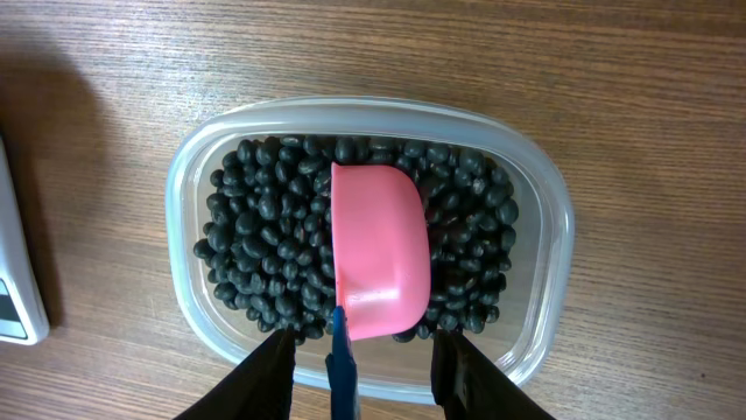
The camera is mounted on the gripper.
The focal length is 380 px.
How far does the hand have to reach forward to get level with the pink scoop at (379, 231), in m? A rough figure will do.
0.05 m.
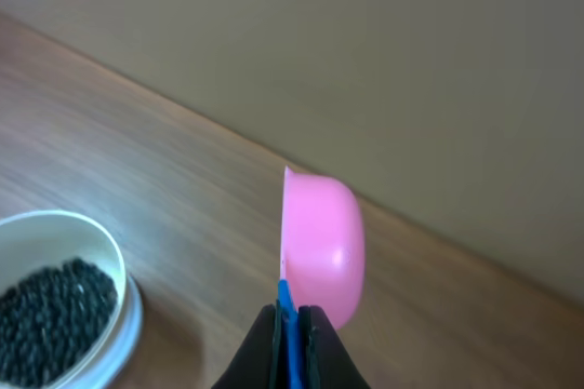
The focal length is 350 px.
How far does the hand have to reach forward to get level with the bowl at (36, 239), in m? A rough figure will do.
0.22 m.
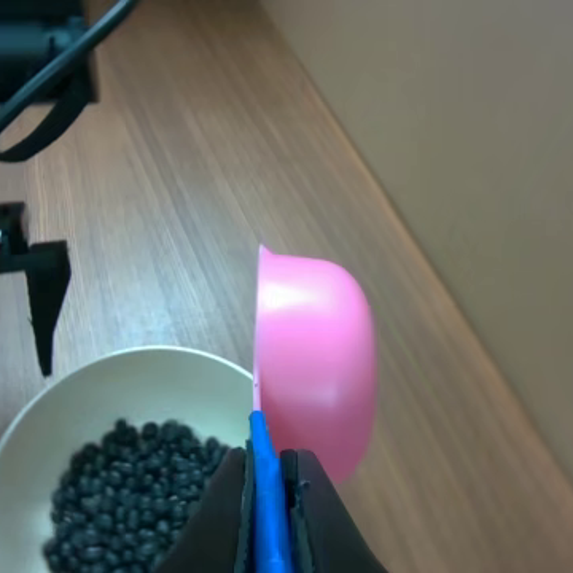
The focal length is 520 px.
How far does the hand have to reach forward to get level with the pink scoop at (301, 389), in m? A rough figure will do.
0.03 m.
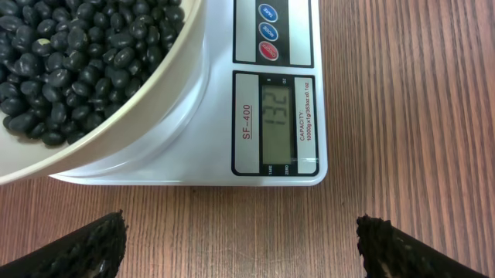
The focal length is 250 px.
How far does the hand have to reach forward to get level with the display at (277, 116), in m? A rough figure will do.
0.08 m.
